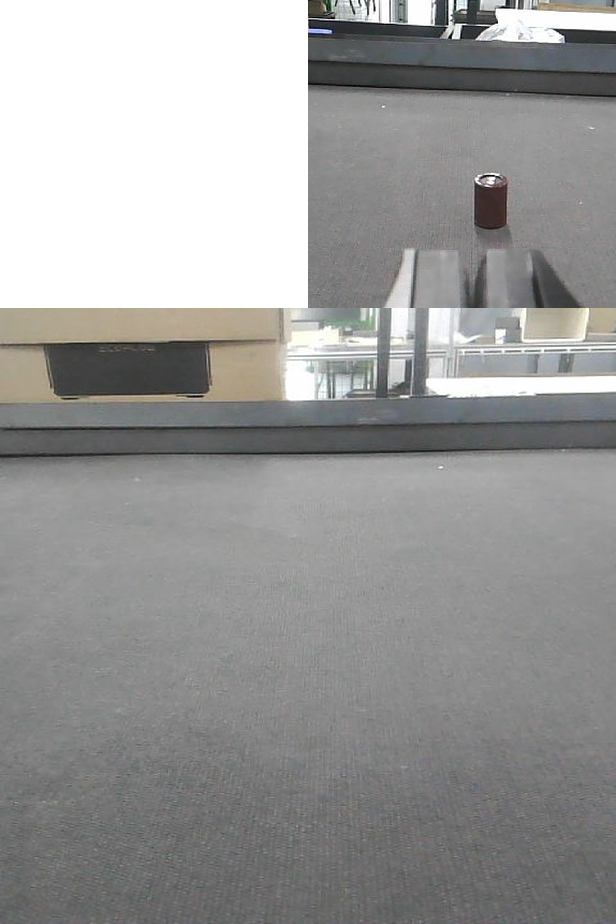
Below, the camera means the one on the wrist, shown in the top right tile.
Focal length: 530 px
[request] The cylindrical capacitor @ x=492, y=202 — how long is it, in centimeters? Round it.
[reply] 5 cm
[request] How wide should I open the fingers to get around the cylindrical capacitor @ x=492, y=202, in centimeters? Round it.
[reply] 3 cm
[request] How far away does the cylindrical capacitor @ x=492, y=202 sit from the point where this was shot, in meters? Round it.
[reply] 0.46 m
